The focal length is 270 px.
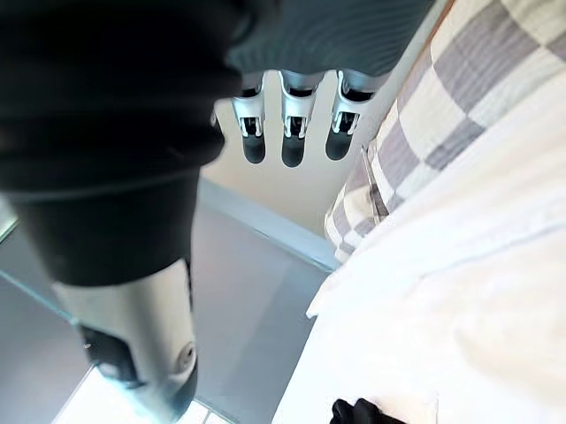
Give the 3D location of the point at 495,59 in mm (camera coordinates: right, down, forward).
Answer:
(299, -222, 359)

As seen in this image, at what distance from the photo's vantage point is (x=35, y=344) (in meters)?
1.372

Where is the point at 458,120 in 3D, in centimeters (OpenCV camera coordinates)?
(30.9, -17.3, 45.2)

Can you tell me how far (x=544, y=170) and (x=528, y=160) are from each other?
3.5cm

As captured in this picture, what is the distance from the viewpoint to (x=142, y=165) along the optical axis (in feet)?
0.176

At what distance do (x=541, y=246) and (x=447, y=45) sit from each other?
366mm

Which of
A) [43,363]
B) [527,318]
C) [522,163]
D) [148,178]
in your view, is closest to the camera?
[148,178]

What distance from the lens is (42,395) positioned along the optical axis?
130.4 centimetres

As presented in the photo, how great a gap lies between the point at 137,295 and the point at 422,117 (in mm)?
608

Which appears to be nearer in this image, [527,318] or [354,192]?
[527,318]

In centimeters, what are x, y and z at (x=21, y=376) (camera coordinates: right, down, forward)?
(-128.5, 78.1, 131.5)

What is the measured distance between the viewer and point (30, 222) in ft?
0.172

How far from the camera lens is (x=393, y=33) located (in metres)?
0.073

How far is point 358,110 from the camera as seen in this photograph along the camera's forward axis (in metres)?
0.141

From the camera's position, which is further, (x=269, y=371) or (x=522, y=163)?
(x=269, y=371)

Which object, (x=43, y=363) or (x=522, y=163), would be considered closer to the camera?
(x=522, y=163)

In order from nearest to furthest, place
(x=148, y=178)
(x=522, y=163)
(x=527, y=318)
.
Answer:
(x=148, y=178), (x=527, y=318), (x=522, y=163)

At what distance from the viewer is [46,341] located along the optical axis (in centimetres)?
138.3

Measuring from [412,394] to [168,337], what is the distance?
0.350 m

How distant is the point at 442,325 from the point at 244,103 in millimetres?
322

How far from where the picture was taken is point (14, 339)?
136.5 centimetres

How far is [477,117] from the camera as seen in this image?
1.373 ft

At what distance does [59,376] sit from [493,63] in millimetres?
1982
